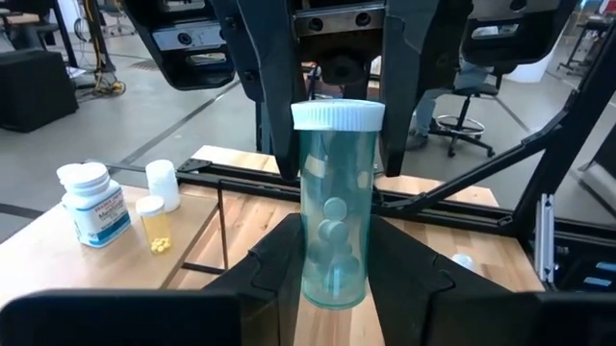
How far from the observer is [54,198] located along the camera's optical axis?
6.277 ft

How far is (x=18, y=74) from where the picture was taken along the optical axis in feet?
8.193

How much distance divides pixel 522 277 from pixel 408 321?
1.971 feet

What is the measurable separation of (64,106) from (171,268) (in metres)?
3.448

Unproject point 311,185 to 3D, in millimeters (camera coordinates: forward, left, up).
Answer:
(95, 0, -3)

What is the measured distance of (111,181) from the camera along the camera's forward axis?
0.340 metres

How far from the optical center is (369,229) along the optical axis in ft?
0.317

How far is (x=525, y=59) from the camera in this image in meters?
0.136

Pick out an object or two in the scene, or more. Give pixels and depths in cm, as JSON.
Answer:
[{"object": "small white bottle", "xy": [164, 183], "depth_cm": 38.1}, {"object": "yellow vial", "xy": [152, 223], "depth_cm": 32.6}, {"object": "blue label", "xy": [92, 201], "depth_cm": 32.1}, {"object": "translucent green pill bottle", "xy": [332, 201], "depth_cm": 9.3}]

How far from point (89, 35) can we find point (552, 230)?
494.4 centimetres

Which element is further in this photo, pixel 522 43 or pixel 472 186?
pixel 472 186

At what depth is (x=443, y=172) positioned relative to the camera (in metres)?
2.394

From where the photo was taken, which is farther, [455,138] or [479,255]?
[455,138]

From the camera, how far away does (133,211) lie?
15.51 inches

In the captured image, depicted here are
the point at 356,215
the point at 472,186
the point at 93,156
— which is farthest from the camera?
the point at 93,156

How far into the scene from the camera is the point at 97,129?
2743 mm

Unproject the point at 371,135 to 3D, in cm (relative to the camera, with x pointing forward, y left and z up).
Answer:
(9.1, -1.8, 1.2)

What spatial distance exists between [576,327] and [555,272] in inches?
30.70
